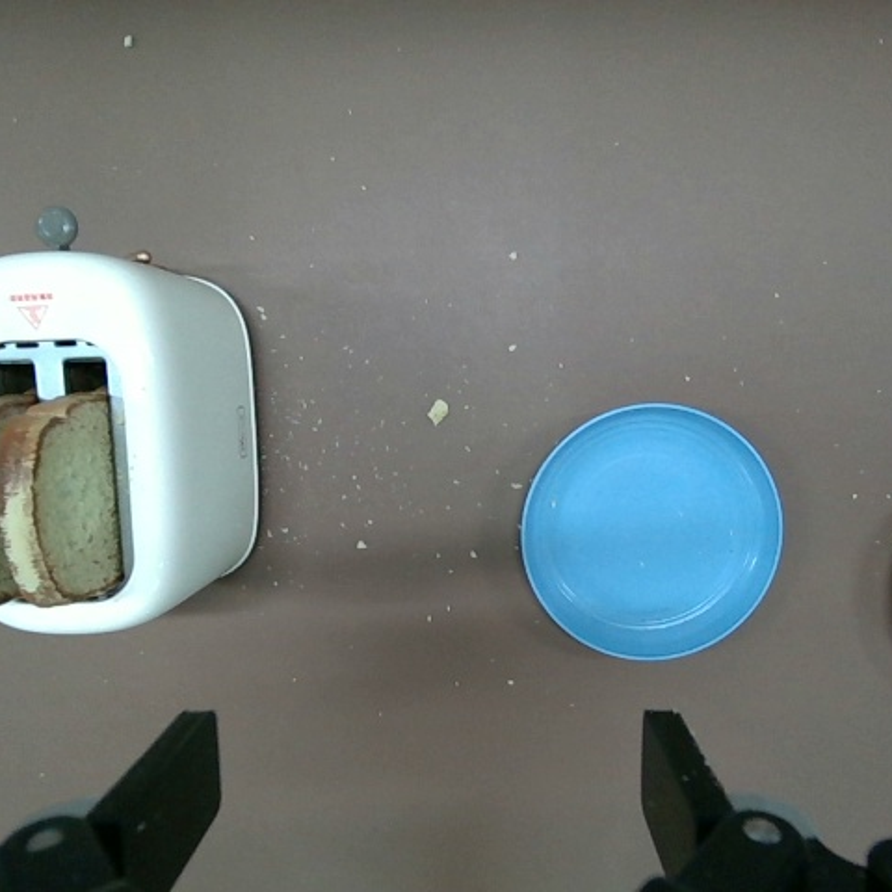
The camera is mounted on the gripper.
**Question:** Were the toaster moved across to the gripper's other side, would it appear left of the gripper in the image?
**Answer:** no

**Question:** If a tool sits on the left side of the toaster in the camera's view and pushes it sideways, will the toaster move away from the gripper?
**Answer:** no

